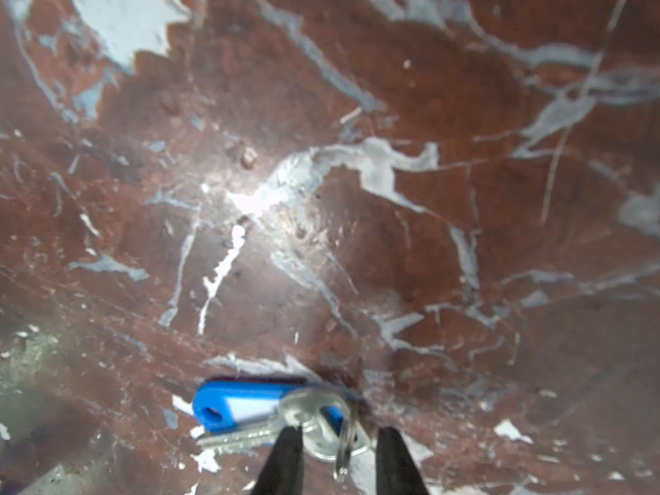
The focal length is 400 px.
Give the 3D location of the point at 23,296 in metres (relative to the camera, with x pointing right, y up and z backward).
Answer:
(-0.086, -0.012, -0.115)

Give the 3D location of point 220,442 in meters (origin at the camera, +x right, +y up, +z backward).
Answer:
(-0.033, -0.055, -0.128)

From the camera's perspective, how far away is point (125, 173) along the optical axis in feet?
0.29

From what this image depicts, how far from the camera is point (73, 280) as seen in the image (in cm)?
10.8

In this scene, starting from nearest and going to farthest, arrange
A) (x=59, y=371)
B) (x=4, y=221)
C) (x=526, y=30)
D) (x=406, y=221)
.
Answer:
(x=526, y=30)
(x=406, y=221)
(x=4, y=221)
(x=59, y=371)

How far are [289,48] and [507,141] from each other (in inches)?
1.60

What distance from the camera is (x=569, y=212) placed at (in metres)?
0.07

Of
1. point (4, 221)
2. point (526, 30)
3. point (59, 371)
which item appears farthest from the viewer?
point (59, 371)

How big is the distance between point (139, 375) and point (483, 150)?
11.1 cm

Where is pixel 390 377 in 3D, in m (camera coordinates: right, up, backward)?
(0.015, -0.030, -0.102)

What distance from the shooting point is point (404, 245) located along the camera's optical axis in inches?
3.24

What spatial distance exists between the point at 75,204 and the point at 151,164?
0.03m

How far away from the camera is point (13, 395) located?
143mm

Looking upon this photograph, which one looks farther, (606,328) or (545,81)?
(606,328)

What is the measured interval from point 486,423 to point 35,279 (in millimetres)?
124

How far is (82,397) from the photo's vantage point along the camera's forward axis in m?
0.14

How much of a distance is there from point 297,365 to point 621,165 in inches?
3.21

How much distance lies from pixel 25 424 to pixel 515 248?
174 mm

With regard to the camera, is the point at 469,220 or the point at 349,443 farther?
the point at 349,443

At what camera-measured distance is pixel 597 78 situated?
60mm

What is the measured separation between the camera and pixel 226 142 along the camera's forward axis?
0.258ft

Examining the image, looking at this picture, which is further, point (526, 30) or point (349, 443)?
point (349, 443)

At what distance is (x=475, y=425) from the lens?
0.343 ft
